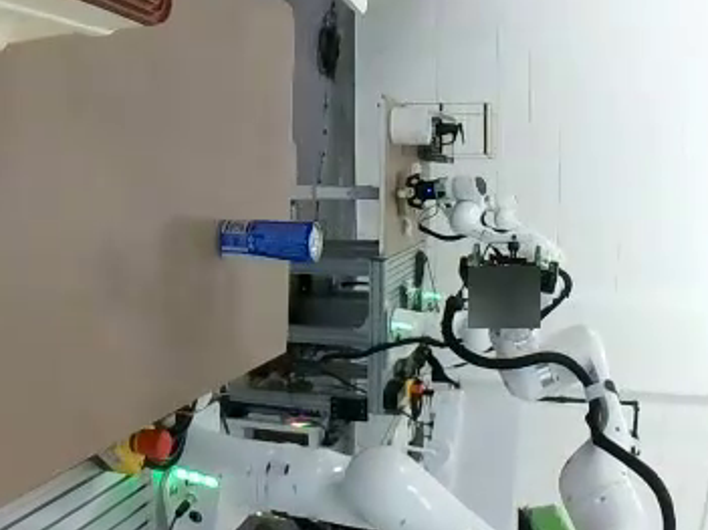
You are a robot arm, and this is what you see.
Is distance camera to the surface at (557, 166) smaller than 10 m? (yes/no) Yes.
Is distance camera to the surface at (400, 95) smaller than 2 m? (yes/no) No.
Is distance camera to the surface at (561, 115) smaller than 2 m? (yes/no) No.
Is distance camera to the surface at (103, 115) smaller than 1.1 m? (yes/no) Yes.
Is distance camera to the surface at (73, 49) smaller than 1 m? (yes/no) Yes.
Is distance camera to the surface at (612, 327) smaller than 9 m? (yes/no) Yes.
